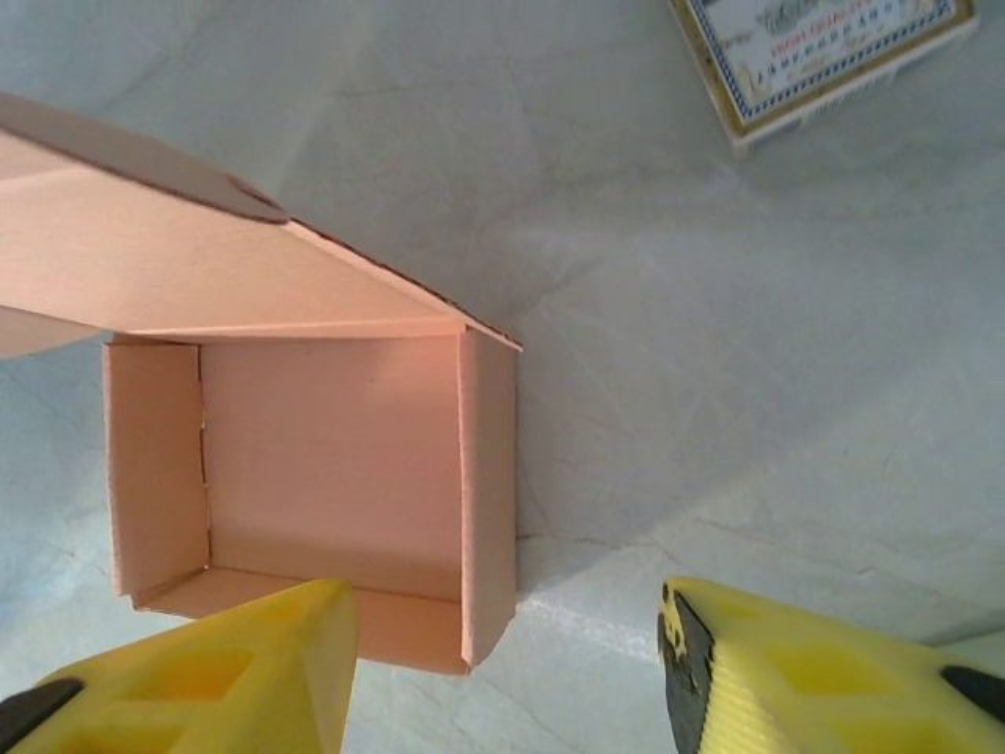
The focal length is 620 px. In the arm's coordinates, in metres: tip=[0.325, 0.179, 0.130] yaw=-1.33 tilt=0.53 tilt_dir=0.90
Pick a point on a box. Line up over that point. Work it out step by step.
Box: at (311, 415)
Going straight down, the gripper lands at: (624, 467)
Gap right in the image ≈ -0.125 m
Gap up in the image ≈ 0.014 m
Image right, in the arm's axes = (cos(yaw), sin(yaw)) = (cos(-1.33), sin(-1.33)) = (0.238, -0.971)
Image up, in the arm's axes = (-sin(yaw), cos(yaw)) = (0.971, 0.238)
Move = gap right × image right + gap up × image up = -0.125 × (0.238, -0.971) + 0.014 × (0.971, 0.238) = (-0.016, 0.125) m
Goal = tip + move = (0.325, 0.179) + (-0.016, 0.125) = (0.309, 0.304) m
Distance to move = √((-0.016)² + 0.125²) = 0.126 m
Lined up to begin with (within 0.02 m)? 0.126 ≥ 0.02, so no
